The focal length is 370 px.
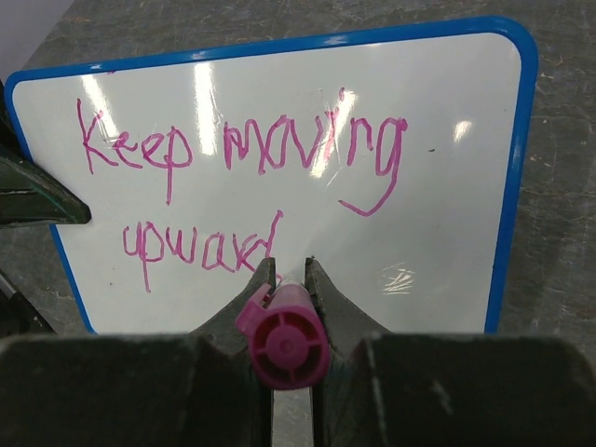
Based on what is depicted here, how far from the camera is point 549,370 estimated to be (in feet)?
0.107

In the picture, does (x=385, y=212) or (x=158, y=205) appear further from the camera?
(x=158, y=205)

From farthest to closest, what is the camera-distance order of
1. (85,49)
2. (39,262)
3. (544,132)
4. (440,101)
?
(85,49), (39,262), (544,132), (440,101)

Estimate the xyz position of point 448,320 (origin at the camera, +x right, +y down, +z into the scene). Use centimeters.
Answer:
(8.3, 5.3, 19.7)

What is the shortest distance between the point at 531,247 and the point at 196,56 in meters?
0.246

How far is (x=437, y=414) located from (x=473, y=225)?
165 mm

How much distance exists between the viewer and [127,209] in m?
0.240

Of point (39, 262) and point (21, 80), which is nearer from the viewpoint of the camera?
point (21, 80)

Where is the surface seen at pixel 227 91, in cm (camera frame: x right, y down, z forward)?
(-3.6, -7.0, 19.1)

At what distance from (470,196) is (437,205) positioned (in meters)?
0.016

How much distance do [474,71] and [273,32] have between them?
0.301 metres

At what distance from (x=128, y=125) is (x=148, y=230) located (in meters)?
0.068

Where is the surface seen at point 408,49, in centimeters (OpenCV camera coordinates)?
(4.9, -7.7, 15.9)

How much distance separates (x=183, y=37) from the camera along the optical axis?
1.456ft

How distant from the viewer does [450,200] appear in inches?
6.94

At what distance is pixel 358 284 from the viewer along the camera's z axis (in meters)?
0.208

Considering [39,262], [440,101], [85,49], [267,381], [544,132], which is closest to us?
[267,381]

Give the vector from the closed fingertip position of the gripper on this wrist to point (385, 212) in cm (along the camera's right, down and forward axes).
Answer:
(4.8, -2.4, 4.0)

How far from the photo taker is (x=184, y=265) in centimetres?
24.3

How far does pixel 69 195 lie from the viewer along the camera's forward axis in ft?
0.805

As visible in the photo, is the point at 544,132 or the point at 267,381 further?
the point at 544,132

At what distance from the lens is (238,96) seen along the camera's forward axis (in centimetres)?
19.0

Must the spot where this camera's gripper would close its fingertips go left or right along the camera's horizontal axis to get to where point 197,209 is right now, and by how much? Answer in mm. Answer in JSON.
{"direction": "left", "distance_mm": 58}

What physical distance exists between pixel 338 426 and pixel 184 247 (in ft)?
0.635

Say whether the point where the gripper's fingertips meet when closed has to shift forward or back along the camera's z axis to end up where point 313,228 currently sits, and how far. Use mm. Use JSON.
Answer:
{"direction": "forward", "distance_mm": 56}

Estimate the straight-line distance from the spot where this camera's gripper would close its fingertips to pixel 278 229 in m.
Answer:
0.065

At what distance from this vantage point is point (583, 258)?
0.238 m
